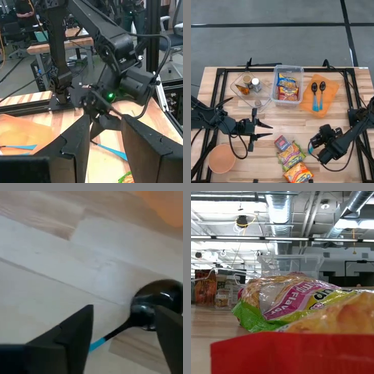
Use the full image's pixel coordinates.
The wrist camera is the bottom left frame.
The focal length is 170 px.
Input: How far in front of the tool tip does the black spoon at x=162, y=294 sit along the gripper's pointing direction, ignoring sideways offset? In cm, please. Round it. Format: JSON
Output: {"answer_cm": 4}
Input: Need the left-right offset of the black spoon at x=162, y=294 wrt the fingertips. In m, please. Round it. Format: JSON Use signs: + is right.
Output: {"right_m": 0.04}
